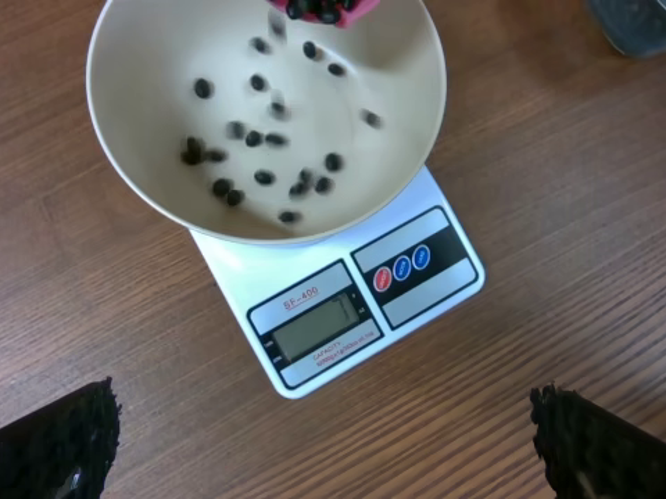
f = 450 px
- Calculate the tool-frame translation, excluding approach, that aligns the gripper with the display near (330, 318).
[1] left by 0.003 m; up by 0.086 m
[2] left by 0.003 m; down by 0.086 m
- [2]
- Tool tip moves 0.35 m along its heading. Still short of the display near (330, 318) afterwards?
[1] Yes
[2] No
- [2]
